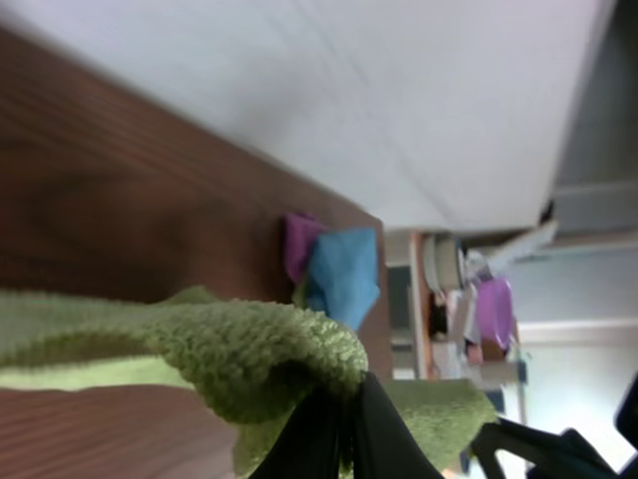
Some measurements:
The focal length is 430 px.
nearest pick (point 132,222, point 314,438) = Point 314,438.
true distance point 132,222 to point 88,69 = 0.128 m.
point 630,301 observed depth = 2.688 m.
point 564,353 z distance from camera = 2.897 m.
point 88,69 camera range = 0.349 m.
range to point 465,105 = 0.495 m.
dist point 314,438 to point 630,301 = 3.333 m.
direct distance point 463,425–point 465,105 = 0.379 m.
